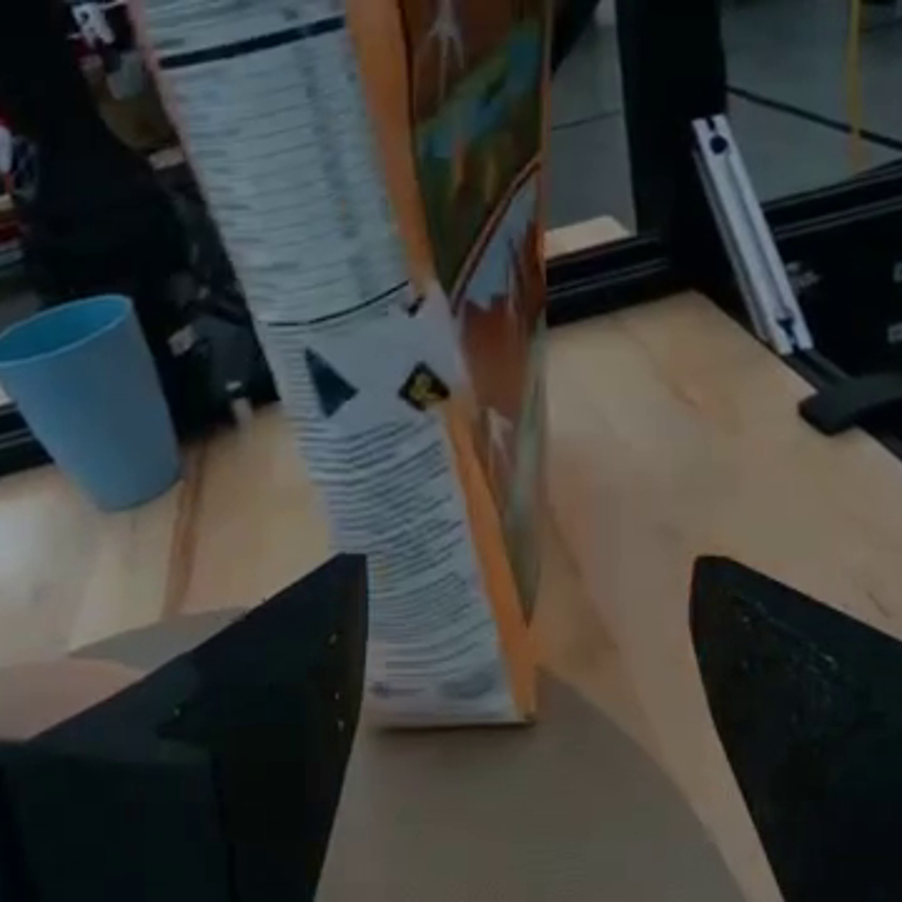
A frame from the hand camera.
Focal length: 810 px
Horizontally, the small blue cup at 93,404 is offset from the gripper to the left.
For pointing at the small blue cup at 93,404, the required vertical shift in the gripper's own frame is down.
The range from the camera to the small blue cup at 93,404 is 16.6 in.
